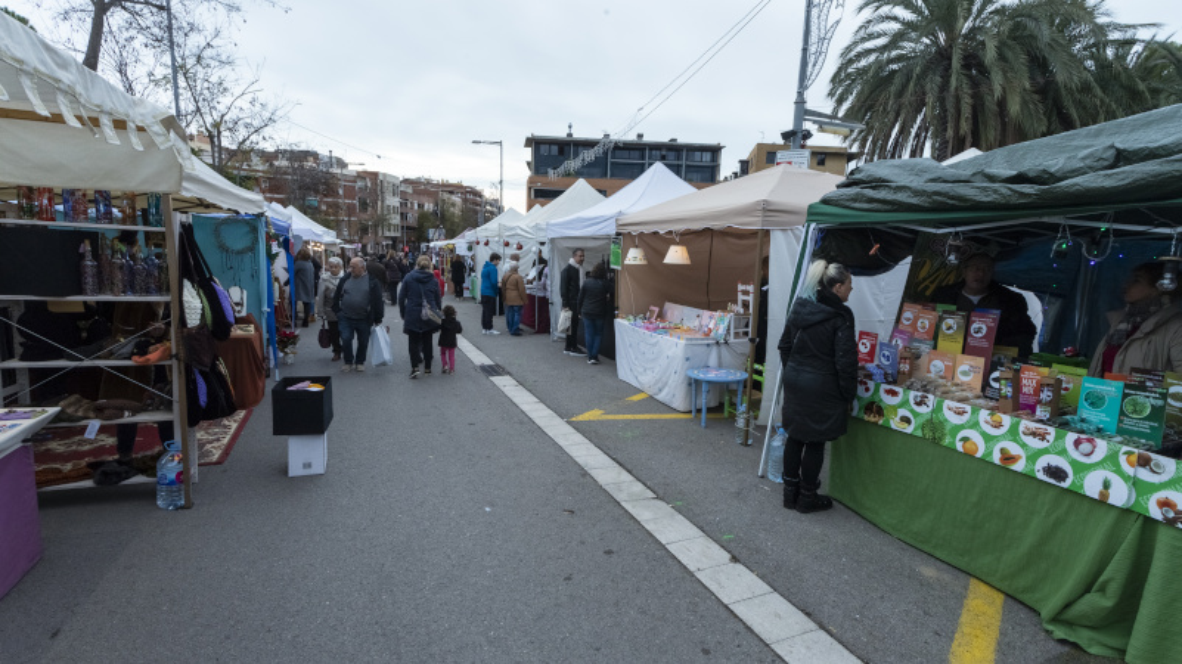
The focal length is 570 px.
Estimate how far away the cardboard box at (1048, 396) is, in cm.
316.6
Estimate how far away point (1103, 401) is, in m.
2.924
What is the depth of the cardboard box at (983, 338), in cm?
393.6
